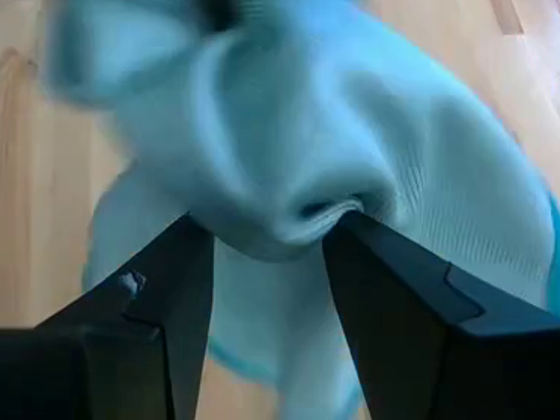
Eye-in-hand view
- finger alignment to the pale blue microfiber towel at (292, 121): 0.0 cm right; 2.8 cm up.
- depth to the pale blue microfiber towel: 9.3 cm.
